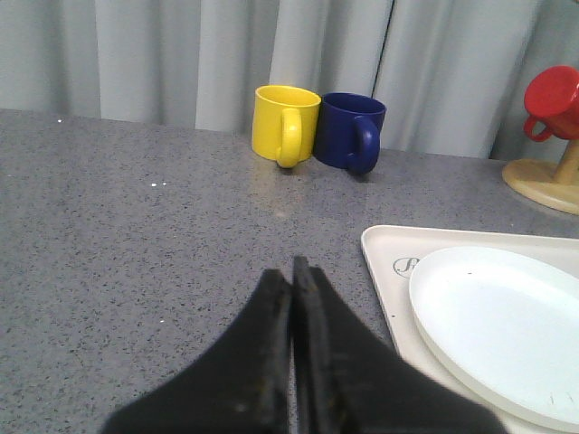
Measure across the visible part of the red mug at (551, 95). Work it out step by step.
Actual span ≈ 8.0 cm
Endpoints: (551, 67), (551, 134)
Span in pixels = 134 - 67 = 67 px
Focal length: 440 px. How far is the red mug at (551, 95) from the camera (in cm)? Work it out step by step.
Distance from the camera = focal length * actual span / span in pixels = 440 * 8.0 / 67 = 52.5 cm
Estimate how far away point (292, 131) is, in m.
0.540
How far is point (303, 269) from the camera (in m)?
0.117
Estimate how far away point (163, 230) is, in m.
0.426
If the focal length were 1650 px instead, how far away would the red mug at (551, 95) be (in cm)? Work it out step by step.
Distance from the camera = focal length * actual span / span in pixels = 1650 * 8.0 / 67 = 197.0 cm
